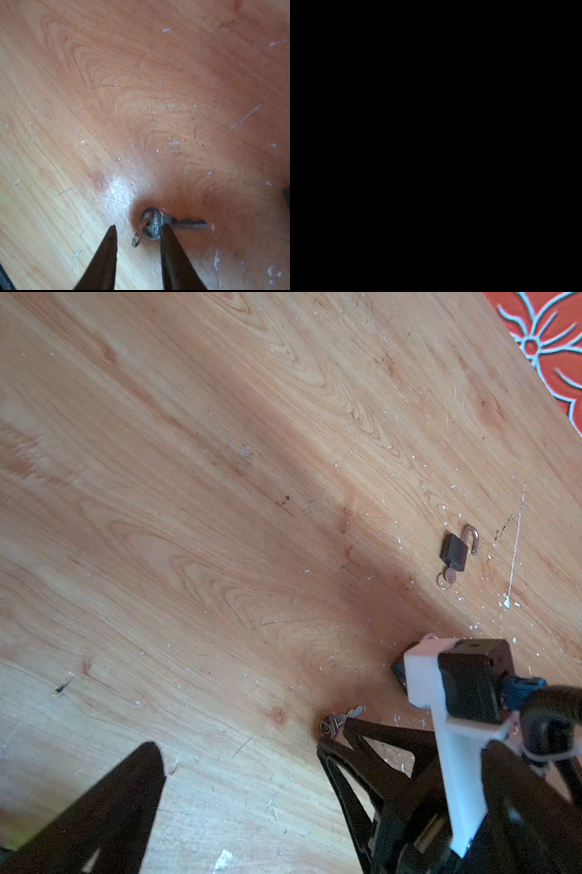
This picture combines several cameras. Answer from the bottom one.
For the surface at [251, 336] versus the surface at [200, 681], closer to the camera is the surface at [200, 681].
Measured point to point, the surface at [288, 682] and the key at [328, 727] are 50mm apart.
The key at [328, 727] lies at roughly 271mm from the camera.
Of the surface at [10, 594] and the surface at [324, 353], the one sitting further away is the surface at [324, 353].
